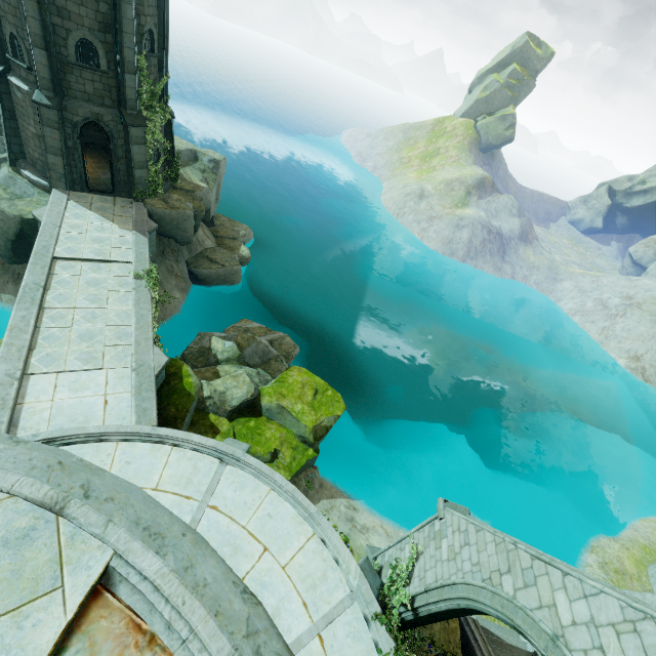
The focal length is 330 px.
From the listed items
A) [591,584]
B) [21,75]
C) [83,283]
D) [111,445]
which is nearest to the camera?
[591,584]

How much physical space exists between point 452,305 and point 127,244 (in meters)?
33.8

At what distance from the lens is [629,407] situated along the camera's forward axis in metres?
33.7

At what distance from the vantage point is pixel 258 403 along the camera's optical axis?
48.8 feet

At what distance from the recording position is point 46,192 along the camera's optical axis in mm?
17250

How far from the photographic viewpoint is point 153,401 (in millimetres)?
10508

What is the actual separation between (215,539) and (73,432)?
16.2ft

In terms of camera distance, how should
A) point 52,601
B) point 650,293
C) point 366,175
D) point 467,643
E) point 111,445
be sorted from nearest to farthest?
point 52,601
point 111,445
point 467,643
point 650,293
point 366,175

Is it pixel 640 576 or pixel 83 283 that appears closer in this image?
pixel 83 283

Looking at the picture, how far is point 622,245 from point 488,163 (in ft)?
93.9

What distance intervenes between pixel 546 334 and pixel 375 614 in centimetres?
4178

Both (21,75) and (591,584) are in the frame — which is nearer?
(591,584)

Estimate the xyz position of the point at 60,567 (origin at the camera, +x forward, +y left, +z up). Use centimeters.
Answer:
(162, 132, -118)

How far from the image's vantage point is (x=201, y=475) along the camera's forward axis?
9555 millimetres

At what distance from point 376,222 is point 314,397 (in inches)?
1467

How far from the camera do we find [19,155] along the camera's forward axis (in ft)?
57.3

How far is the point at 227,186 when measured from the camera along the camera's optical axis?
173ft

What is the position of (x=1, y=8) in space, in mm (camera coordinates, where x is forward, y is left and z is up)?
(13641, 13577, 13278)

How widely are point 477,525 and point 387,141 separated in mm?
68994

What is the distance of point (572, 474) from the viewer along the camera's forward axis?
76.7 feet

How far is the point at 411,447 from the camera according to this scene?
21.0 m

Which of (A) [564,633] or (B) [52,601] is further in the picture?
(A) [564,633]

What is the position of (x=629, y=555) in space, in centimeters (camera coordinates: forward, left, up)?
(1797, -1654, -1244)
